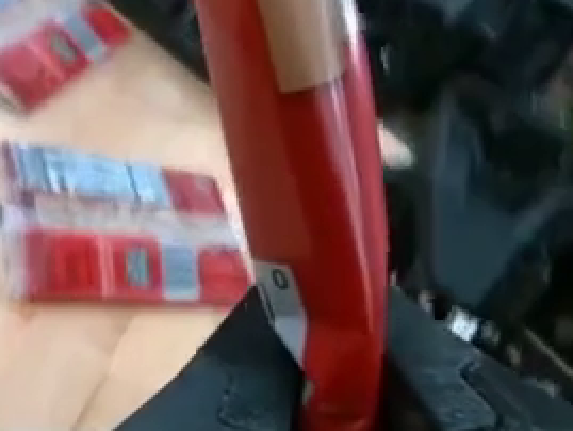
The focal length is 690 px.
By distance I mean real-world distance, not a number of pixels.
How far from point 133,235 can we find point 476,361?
36.4cm

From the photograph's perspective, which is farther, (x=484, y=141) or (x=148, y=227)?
(x=148, y=227)

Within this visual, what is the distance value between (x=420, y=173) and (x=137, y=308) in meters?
0.25

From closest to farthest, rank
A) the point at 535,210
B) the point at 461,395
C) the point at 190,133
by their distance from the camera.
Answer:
the point at 461,395
the point at 535,210
the point at 190,133

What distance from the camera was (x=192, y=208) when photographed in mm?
471

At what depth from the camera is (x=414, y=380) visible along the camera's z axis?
0.07 metres

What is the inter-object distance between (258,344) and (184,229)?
381 mm

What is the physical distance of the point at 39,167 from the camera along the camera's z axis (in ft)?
1.33

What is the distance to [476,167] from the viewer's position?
0.21 metres

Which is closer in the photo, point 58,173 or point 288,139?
point 288,139

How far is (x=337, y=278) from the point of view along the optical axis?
0.232 ft

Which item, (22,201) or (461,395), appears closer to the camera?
(461,395)

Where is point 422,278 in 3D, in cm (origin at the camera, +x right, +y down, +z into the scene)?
(3.5, 1.6, 17.9)

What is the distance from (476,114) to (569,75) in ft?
0.12

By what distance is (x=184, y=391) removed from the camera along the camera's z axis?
66mm

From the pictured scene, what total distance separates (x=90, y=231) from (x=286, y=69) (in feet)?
1.16

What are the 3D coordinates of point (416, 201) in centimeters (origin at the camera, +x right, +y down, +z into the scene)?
(3.6, -0.4, 19.3)

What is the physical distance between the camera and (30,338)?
13.86 inches

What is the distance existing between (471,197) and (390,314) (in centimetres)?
12.6

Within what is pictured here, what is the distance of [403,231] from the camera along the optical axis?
190 mm

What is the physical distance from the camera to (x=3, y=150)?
40.4cm

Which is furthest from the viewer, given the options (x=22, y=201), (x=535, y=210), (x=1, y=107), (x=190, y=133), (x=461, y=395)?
(x=190, y=133)

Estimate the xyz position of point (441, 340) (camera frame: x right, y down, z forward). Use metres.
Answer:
(0.017, 0.014, 0.079)
